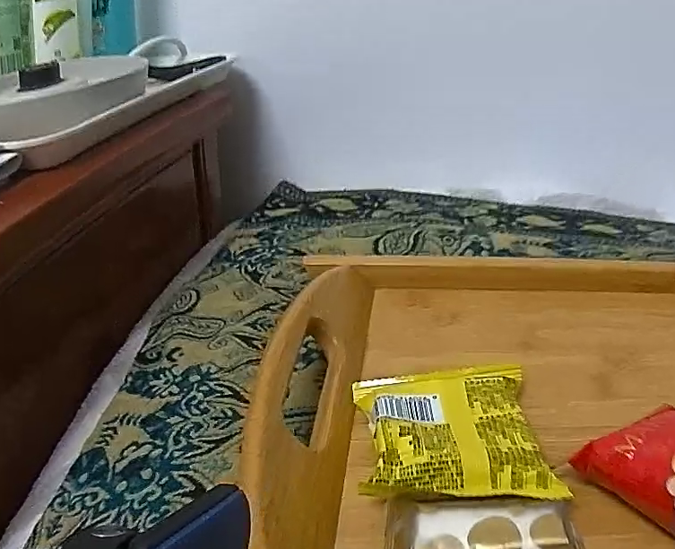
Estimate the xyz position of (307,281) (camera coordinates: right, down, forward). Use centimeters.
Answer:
(-2.0, 0.4, 44.8)

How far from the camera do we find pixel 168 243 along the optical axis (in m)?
0.513

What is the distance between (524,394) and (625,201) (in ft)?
1.237

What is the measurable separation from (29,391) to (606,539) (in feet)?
0.996

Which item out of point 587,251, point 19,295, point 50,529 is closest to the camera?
point 50,529

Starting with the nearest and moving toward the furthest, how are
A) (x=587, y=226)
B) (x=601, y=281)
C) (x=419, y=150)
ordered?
(x=601, y=281) → (x=587, y=226) → (x=419, y=150)

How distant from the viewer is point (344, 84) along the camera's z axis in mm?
623

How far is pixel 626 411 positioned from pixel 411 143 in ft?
1.320

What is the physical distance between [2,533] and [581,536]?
0.292 meters

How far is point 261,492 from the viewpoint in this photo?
21.9cm

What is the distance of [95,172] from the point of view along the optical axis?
0.380 meters

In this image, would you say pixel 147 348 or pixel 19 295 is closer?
pixel 19 295

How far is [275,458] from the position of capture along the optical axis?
0.236m

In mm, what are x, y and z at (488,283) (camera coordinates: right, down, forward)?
(89, 5, 391)

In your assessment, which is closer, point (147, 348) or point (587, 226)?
point (147, 348)

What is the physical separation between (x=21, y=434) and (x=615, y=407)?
0.312 m

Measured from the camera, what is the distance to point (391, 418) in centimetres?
25.7

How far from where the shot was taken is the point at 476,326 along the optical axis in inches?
14.12

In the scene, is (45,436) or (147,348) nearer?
(45,436)

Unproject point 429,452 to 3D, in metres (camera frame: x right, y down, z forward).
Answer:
(0.033, 0.064, 0.236)

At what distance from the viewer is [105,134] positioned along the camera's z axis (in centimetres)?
42.0

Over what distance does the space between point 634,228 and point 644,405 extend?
275mm

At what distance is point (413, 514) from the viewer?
8.74 inches
